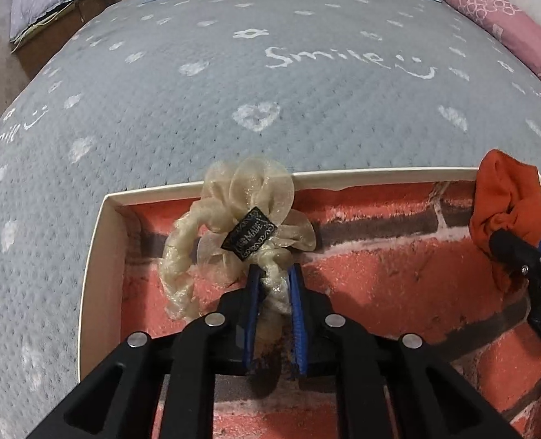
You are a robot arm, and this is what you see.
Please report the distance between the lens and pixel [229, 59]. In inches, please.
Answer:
Around 10.2 inches.
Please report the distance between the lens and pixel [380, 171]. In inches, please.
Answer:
Around 4.9 inches.
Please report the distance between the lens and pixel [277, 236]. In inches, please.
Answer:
Around 4.6 inches.
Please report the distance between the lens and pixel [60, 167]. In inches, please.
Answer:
Around 7.5 inches.
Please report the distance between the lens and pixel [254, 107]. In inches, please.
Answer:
Around 8.1 inches.
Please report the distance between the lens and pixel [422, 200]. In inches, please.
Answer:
Around 5.7 inches.
